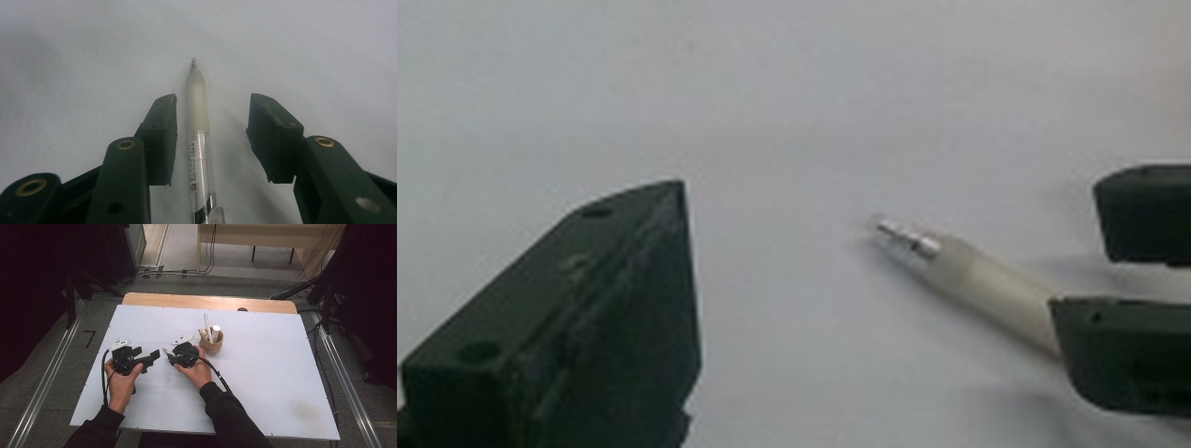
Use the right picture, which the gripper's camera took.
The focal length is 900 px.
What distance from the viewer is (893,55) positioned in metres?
0.238

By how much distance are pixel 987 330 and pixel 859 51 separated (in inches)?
3.40

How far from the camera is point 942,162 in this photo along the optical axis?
0.218 meters

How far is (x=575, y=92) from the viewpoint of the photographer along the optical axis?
0.672 ft

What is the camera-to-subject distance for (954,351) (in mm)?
185

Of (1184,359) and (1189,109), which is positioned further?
(1189,109)

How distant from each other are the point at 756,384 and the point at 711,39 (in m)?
0.094

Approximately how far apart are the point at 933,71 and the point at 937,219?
52mm

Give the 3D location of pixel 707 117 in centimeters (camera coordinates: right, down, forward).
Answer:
(-1.8, -2.4, 20.9)

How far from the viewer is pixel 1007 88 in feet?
0.796

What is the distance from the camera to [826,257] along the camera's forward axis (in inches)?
7.59

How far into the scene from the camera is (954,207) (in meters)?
0.210

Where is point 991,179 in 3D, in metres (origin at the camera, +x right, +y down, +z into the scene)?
(0.050, -0.011, 0.219)

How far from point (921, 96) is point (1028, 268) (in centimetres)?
5.6

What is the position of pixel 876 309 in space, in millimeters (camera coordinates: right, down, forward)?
(18, 18, 187)

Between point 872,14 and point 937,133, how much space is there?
0.045 metres

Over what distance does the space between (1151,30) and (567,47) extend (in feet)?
0.597

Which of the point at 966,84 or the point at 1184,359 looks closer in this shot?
the point at 1184,359

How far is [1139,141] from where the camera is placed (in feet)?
0.797

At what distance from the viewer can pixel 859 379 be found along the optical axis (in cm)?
17.6
